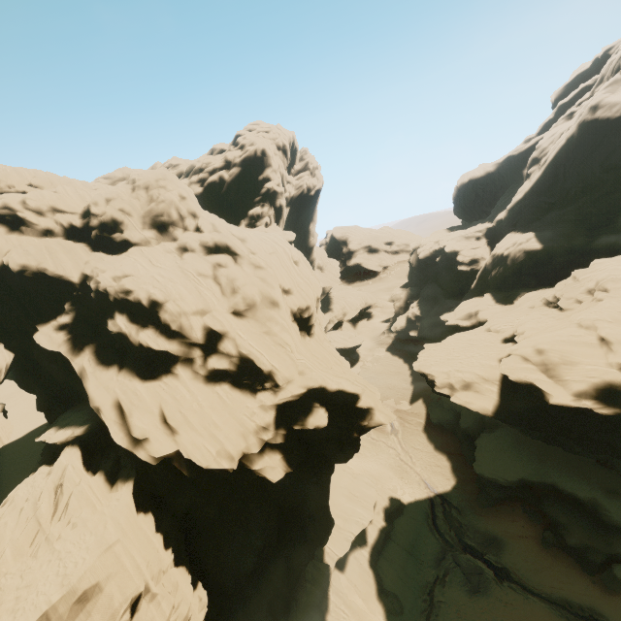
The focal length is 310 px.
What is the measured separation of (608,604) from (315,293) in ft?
118

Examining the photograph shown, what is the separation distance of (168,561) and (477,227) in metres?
68.5

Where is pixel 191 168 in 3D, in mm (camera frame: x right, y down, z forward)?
(-18710, -22376, 48875)

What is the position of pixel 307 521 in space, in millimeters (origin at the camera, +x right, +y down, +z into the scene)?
(-285, 17693, 26031)

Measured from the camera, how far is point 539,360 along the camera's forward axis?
27.7 m

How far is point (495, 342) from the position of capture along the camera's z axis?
3612 cm

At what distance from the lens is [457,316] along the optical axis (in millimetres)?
50312

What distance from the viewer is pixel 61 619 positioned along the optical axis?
46.9 ft

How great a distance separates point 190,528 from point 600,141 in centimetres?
6738

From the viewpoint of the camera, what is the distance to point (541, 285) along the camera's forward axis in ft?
149

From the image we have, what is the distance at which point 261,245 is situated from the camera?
33.5 m

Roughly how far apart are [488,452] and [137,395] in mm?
37682

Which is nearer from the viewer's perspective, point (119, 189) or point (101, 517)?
point (101, 517)

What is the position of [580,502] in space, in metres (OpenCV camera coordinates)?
(25.32, 17.96, 29.09)

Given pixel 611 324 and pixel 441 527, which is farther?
pixel 441 527

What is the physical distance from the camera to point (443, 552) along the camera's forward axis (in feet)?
108

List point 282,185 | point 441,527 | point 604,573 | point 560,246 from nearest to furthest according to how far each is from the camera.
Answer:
point 604,573, point 441,527, point 560,246, point 282,185

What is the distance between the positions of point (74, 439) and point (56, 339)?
9311 millimetres

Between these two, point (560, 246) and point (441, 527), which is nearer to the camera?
point (441, 527)

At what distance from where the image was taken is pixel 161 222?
34688 millimetres

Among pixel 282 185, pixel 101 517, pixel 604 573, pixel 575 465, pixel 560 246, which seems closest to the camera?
pixel 101 517

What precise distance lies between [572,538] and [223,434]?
107 ft

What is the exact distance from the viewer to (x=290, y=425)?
24.7 m
